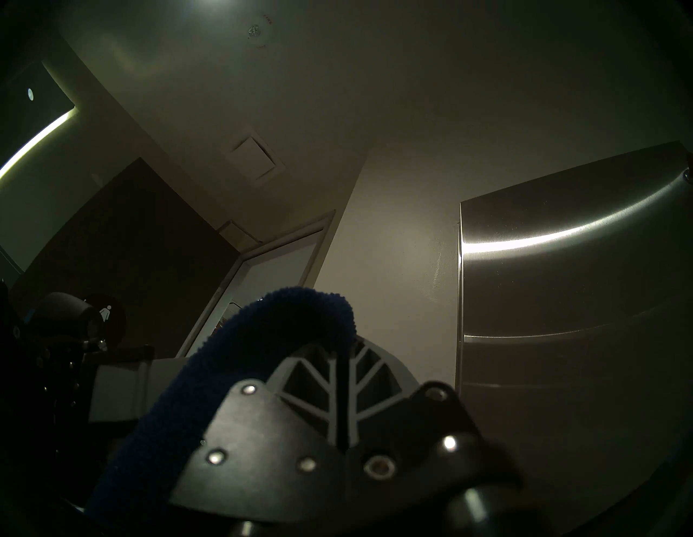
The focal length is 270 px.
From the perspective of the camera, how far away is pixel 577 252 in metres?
0.203

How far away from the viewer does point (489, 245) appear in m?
0.269

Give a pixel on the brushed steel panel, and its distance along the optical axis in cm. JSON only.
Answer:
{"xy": [562, 300], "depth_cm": 18.9}

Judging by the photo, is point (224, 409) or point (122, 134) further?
point (122, 134)

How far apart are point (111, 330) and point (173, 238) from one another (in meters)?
0.627

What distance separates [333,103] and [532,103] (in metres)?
0.989

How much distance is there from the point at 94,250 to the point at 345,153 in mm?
1415

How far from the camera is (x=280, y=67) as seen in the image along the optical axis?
1.167 m

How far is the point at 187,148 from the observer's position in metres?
1.648

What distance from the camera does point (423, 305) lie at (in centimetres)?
31.0

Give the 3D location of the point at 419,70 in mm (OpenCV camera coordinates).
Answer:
(326, -826, 1010)

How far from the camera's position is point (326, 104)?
124.5cm

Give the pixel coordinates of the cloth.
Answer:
(284, 323)

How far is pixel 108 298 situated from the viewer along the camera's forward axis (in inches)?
46.36

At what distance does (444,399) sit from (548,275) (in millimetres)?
206

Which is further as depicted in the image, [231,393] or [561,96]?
[561,96]

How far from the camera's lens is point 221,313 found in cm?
174.0

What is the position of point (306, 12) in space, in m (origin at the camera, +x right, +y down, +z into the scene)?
(-0.154, -1.099, 0.960)
